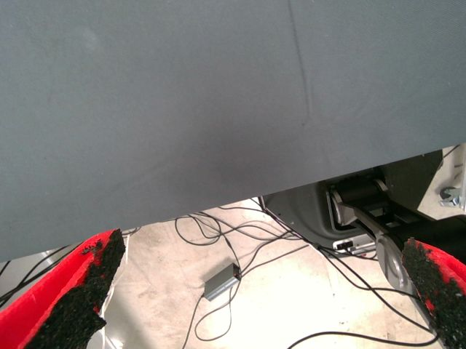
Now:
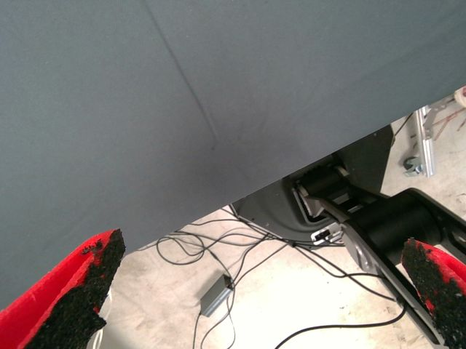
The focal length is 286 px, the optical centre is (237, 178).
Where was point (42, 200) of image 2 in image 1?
[126, 141]
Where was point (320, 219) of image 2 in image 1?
[348, 228]
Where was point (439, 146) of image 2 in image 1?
out of view
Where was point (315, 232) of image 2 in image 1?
[338, 241]
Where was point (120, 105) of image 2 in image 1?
[226, 61]
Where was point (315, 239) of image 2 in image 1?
[336, 248]
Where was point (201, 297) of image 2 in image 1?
[206, 280]
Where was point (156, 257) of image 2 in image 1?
[173, 232]
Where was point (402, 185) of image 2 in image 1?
[434, 213]
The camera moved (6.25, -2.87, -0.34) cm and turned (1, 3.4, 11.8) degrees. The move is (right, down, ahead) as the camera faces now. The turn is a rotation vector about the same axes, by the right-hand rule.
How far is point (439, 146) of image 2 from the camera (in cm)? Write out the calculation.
Same point in image 1: out of view, so can't triangulate
Estimated depth ≈ 148.1 cm
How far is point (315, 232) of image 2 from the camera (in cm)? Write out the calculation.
Same point in image 1: (338, 241)
Lens distortion: small
Without the rotation = (338, 241) rotated by (-1, -3.4, -11.8) degrees = (331, 225)
Disparity in x = 331 - 315 = 16 px
Pixels from centre = 331 - 237 = 94 px
Depth = (focal length × move right - pixels from centre × move ahead) / disparity = (286 × 6.25 - 94 × (-0.34)) / 16 = (1787.5 - (-31.96)) / 16 = 1819.46 / 16 = 113.7 cm
